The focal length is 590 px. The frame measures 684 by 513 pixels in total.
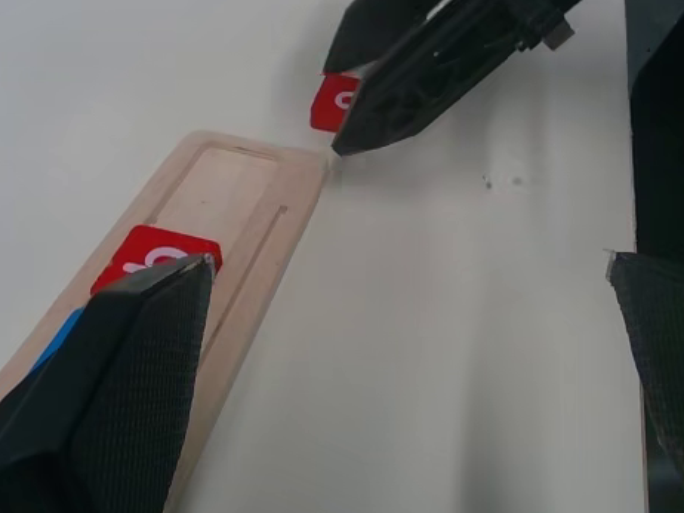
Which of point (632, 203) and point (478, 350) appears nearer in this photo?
point (478, 350)

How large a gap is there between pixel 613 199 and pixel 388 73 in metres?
0.104

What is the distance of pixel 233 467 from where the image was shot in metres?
0.154

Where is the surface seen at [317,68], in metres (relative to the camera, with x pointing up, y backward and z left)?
(0.088, -0.272, 0.011)

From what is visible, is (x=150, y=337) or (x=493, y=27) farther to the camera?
(x=493, y=27)

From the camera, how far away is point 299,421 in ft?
0.534

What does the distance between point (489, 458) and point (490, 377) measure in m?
0.025

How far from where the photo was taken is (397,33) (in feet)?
0.817

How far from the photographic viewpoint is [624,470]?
0.158 metres

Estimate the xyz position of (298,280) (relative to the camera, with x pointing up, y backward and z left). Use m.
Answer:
(-0.008, -0.193, 0.014)

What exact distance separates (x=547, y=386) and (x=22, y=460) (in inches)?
5.80

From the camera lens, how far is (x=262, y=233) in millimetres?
202

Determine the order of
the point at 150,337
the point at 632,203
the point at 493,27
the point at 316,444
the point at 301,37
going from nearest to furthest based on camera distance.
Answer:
the point at 150,337 → the point at 316,444 → the point at 493,27 → the point at 632,203 → the point at 301,37

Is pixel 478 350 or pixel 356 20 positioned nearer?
pixel 478 350

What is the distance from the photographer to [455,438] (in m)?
0.162

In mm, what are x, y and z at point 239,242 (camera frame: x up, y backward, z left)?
(5, -199, 34)

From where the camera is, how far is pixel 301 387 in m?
0.169

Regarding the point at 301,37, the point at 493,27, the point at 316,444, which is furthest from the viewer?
the point at 301,37

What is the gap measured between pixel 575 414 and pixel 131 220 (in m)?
0.154

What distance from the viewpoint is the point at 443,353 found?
0.179 metres

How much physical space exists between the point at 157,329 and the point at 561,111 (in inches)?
9.19

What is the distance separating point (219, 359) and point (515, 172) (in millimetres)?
137

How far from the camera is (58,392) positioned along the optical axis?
6.5 cm
